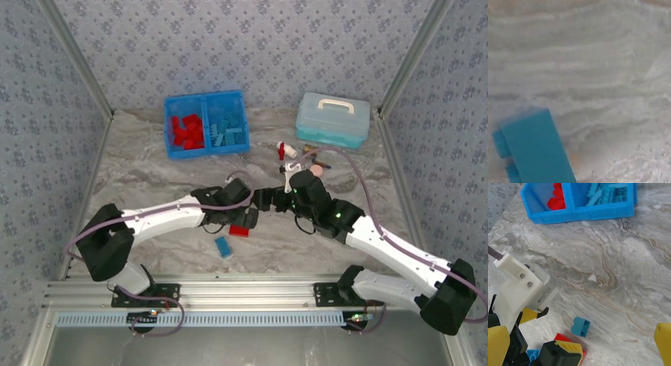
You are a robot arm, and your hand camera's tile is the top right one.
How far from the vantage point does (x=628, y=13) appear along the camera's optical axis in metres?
0.171

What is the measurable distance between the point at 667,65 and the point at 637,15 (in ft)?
0.095

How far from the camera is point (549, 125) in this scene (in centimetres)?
12.8

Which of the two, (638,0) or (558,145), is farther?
(638,0)

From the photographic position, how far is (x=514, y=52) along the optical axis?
156mm

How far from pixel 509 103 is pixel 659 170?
0.081m

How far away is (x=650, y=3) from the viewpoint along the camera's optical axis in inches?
6.87

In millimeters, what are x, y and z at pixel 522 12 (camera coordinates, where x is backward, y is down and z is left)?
(-157, -36, 26)

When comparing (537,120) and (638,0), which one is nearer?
(537,120)

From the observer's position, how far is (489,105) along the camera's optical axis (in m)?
0.152

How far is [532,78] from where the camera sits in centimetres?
15.8

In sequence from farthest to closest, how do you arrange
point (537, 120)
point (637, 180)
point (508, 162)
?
point (637, 180) → point (508, 162) → point (537, 120)

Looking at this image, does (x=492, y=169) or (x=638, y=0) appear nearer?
(x=492, y=169)

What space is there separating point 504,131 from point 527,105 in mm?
35

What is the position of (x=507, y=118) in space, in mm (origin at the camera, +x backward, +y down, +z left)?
(-154, 13, 33)

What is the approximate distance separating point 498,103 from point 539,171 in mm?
43

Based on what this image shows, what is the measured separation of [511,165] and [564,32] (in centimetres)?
6.7

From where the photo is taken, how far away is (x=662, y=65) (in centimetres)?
17.5

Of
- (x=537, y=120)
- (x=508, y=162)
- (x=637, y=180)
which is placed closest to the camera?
(x=537, y=120)

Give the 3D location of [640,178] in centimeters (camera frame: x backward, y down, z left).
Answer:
(-17.1, 4.2, -2.9)

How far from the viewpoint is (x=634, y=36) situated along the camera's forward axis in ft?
0.564

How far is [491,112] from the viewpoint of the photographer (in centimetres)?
15.2
